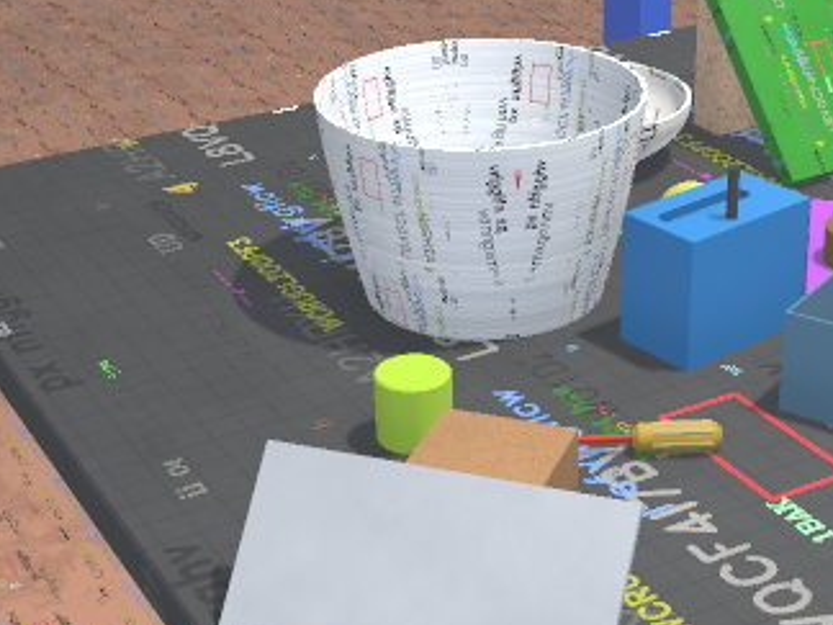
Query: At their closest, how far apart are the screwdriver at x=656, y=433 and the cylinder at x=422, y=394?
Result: ~21 millimeters
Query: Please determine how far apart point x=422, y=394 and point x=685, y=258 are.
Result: ~165 millimeters
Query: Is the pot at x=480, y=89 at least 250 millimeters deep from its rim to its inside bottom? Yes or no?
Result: no
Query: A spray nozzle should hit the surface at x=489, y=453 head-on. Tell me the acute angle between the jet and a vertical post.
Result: ~0°
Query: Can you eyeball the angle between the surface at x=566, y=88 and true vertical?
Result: ~9°
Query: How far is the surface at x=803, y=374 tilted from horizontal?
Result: ~90°
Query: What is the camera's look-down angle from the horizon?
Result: ~26°
